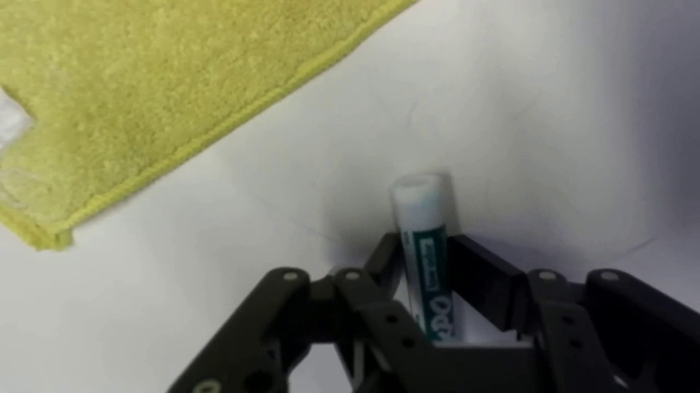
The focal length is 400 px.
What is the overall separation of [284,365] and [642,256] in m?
0.160

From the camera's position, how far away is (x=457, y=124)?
0.154m

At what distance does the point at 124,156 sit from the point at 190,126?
1.10 inches

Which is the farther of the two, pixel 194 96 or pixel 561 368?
pixel 194 96

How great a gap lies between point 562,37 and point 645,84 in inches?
1.43

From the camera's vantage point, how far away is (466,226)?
16.7 centimetres

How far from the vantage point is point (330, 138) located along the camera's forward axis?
0.157m

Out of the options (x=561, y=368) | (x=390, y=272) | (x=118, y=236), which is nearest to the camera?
(x=561, y=368)

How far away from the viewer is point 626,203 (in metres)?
0.162

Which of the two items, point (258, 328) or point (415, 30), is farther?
point (415, 30)

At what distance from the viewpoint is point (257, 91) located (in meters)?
0.149

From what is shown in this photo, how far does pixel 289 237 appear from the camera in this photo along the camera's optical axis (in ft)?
0.560

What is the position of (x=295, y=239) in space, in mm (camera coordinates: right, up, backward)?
(-24, -17, -171)

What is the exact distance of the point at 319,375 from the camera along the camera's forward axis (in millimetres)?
103

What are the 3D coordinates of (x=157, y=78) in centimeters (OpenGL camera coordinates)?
(-7.1, 4.5, -14.7)

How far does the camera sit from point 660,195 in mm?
161

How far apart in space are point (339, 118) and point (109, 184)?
0.307 feet
